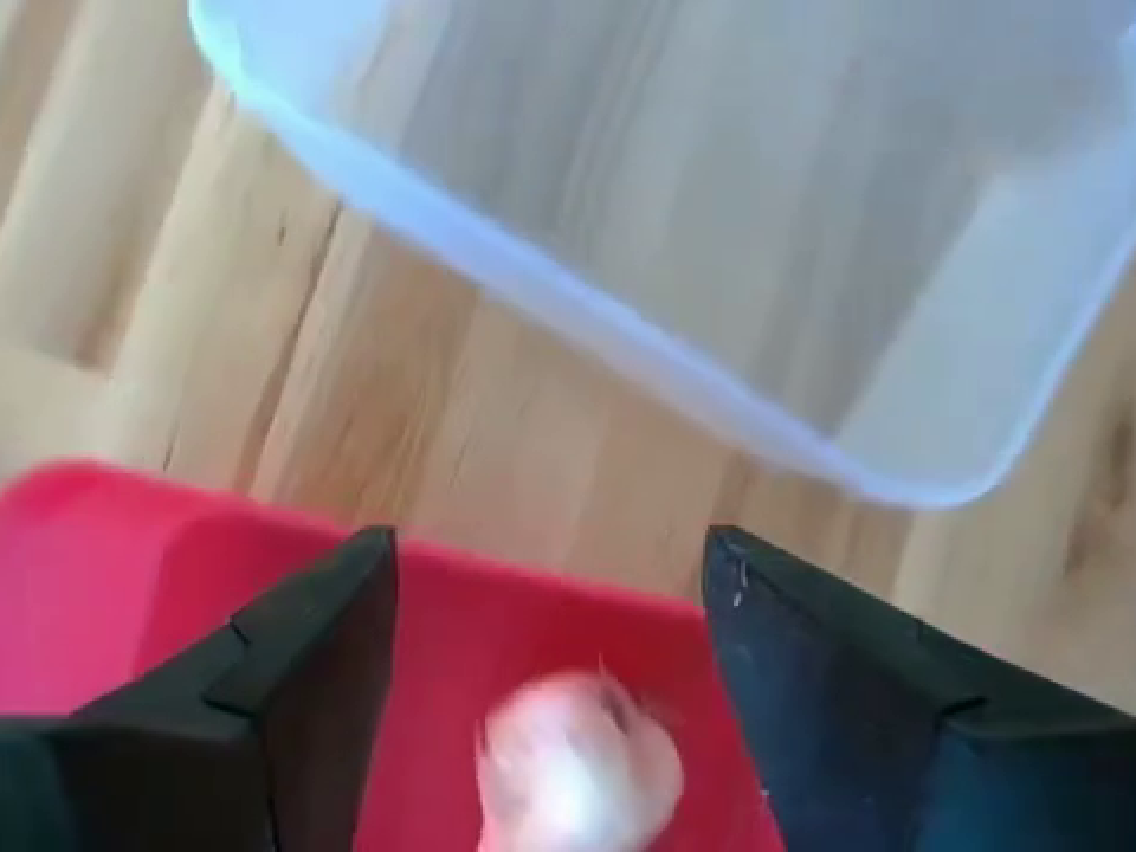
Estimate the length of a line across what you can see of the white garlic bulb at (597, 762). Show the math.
Real size ≈ 4.7 cm
Edges: (476, 762), (680, 762)
Apparent size = 680 − 476 = 204 px
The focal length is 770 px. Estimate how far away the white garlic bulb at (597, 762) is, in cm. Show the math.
Depth = focal length × real size ÷ apparent size = 770 × 4.7 ÷ 204 = 17.7 cm
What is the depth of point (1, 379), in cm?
20.9
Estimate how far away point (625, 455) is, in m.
0.210
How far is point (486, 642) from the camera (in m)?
0.205
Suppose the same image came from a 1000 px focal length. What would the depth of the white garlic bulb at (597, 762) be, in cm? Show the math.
Depth = focal length × real size ÷ apparent size = 1000 × 4.7 ÷ 204 = 23.0 cm
